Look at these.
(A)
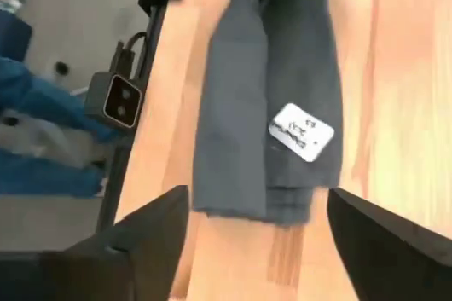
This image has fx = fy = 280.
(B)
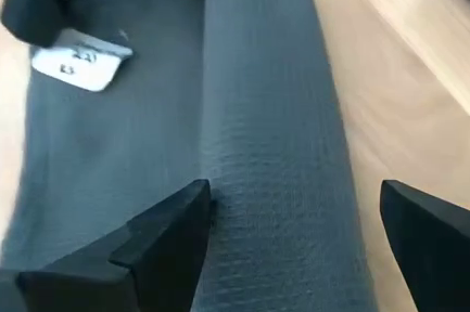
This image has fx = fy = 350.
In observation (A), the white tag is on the right.
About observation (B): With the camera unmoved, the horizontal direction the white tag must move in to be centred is right.
